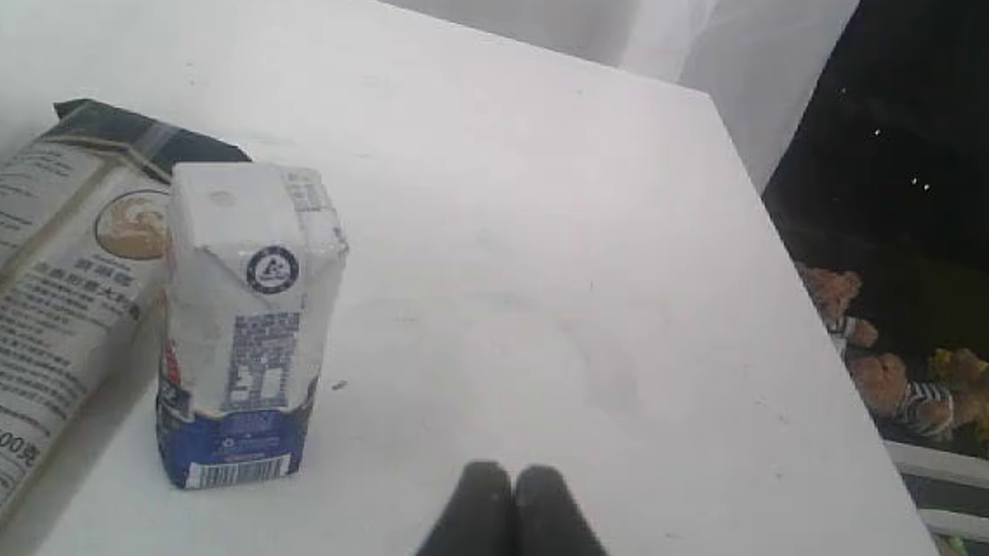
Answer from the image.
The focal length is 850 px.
### Quick check: width of the carton located at (245, 324), in cm? Roughly is fine. Tell me briefly.
Around 5 cm, I'd say.

### How long is the carton located at (245, 324), in cm? Roughly is fine. Tell me briefly.
It's 11 cm long.

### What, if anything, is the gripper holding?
Nothing; the dark fingertips at the bottom edge are close together with no object visible between them.

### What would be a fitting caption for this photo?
A small drink carton stands beside a printed food packet on a white tabletop.

### From the camera, how far is the carton located at (245, 324), in cm? Roughly is fine. Tell me briefly.
Its depth is about 25 cm.

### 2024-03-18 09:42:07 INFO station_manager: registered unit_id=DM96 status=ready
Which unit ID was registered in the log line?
DM96

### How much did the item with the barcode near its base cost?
The photo doesn't show a price, so I can't tell.

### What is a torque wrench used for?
It tightens a bolt or nut to a specific, measured torque.

